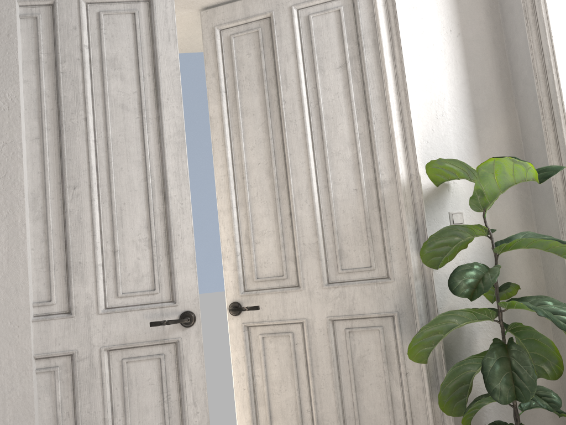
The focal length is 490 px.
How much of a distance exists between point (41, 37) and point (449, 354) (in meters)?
2.63

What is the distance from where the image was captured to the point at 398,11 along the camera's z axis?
2.68 meters

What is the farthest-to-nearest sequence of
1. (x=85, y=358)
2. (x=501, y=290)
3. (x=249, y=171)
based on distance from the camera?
(x=249, y=171) > (x=85, y=358) > (x=501, y=290)

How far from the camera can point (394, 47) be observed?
2633 millimetres

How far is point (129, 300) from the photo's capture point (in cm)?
240

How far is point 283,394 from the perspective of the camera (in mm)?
2696

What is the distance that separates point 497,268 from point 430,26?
1.43 m

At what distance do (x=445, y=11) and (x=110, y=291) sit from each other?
2.32 metres

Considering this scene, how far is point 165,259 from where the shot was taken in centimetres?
244

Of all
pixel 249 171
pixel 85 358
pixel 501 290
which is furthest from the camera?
pixel 249 171

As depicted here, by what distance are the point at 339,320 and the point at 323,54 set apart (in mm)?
1481

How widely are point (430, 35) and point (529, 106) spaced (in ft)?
2.13

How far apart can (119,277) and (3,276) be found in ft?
1.74

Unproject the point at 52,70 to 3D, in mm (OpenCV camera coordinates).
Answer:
(-1177, -744, 2499)

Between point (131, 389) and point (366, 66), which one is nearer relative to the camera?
point (131, 389)

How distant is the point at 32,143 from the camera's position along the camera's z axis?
8.03 ft

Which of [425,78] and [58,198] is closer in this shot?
[58,198]

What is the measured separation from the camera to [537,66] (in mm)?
2426

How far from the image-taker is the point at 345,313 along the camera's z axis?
103 inches

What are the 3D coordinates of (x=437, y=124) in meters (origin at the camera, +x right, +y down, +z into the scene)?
(0.83, -0.50, 2.63)

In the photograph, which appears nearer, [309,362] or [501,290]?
[501,290]

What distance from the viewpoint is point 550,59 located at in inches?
92.7

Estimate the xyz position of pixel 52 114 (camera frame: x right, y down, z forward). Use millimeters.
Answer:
(-1164, -514, 2473)
